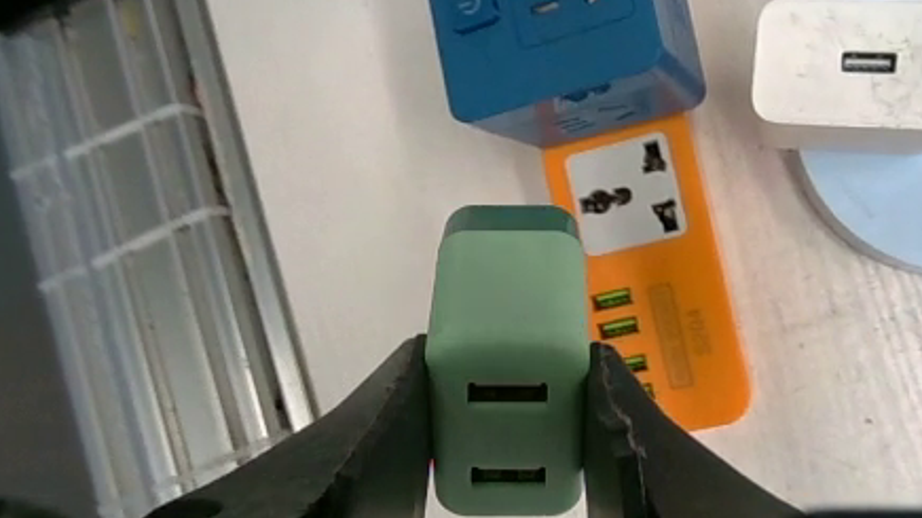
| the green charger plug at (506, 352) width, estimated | 2.5 centimetres. |
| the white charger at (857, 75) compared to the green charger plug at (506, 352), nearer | The green charger plug. |
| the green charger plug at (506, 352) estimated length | 5.5 centimetres. |
